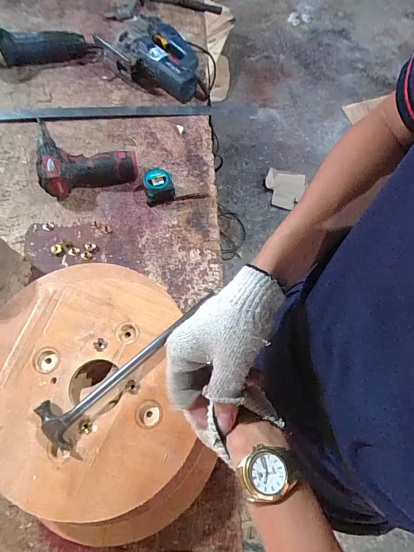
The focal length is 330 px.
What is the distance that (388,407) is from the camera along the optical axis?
0.243m

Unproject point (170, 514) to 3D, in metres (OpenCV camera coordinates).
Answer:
(-0.052, 0.342, 0.466)

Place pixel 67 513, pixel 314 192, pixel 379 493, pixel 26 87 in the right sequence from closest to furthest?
pixel 379 493
pixel 314 192
pixel 67 513
pixel 26 87

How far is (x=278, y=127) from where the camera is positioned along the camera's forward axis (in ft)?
5.653

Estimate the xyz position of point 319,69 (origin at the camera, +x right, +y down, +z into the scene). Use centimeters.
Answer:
(62.7, -115.1, 181.3)

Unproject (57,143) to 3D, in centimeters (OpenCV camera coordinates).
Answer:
(-33.5, -29.6, 72.9)

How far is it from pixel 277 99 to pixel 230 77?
28.3 cm

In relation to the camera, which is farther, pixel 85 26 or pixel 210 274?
pixel 85 26

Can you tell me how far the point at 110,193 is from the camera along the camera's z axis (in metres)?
0.689

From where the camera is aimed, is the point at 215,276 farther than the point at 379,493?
Yes

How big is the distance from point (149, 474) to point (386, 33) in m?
2.411

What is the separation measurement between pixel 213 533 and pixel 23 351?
0.384m

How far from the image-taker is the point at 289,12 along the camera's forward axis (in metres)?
1.929

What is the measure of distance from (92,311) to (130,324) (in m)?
0.064

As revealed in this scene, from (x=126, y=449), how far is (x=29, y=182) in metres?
0.566

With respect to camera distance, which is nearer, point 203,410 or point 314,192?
point 203,410

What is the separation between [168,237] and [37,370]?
32.9cm

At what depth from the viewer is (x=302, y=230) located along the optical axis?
311 millimetres

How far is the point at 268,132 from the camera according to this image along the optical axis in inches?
67.49

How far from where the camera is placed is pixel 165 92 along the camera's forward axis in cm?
79.6

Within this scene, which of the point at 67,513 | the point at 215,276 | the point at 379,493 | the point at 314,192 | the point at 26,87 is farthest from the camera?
the point at 26,87

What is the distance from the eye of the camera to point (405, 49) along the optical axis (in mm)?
1790

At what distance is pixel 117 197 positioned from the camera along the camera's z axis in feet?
2.251
